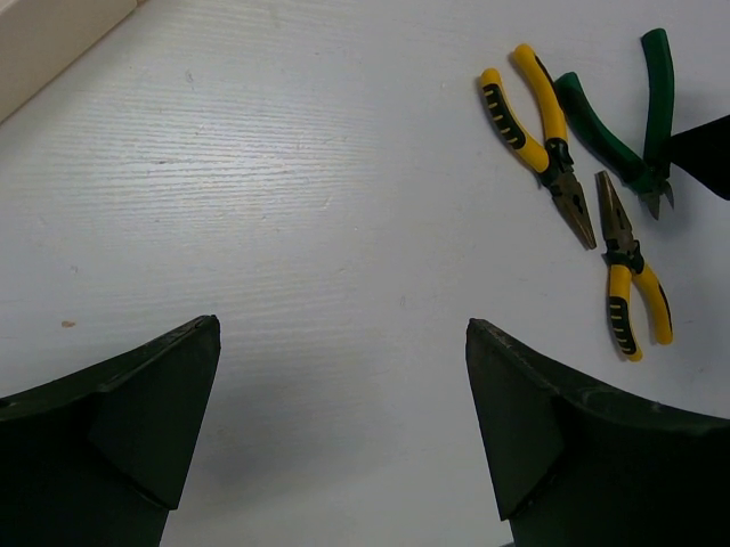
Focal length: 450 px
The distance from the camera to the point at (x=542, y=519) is 88 millimetres.
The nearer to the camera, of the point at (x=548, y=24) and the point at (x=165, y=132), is the point at (x=165, y=132).
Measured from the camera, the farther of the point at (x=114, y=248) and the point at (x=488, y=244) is the point at (x=488, y=244).
